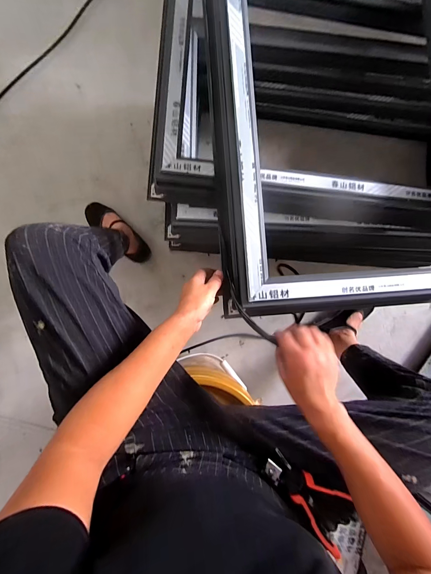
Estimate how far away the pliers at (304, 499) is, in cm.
41.5
